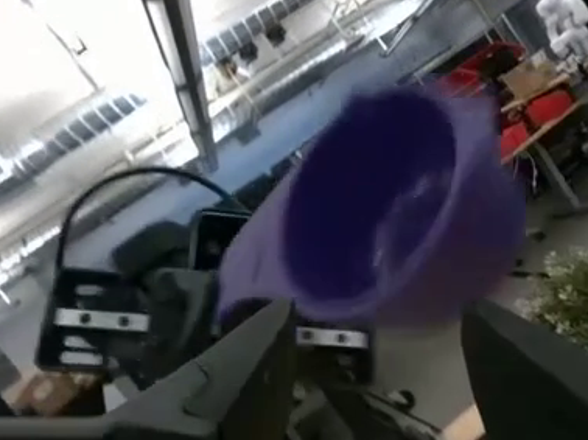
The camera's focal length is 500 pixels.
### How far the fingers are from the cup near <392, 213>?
0.048 m away.

